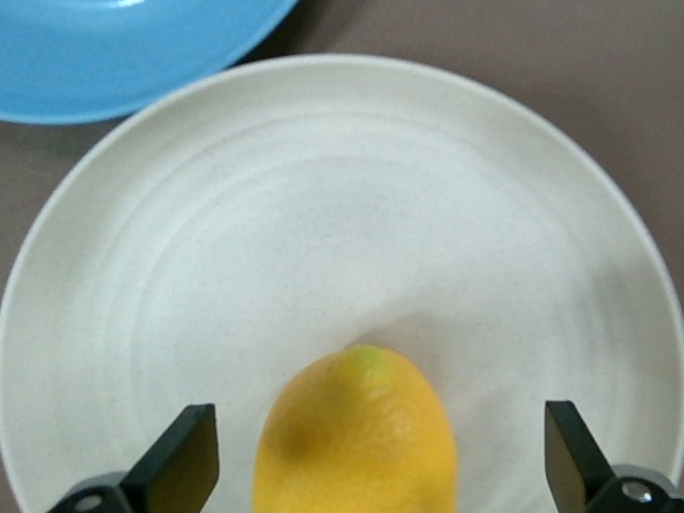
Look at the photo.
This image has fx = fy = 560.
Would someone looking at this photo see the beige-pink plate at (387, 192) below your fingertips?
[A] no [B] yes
[A] no
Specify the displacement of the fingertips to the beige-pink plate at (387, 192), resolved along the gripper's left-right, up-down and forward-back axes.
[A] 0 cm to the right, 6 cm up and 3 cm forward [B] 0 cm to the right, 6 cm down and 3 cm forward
[A] 0 cm to the right, 6 cm up and 3 cm forward
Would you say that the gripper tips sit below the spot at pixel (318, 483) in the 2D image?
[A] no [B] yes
[A] no
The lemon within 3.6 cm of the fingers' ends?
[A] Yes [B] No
[A] Yes
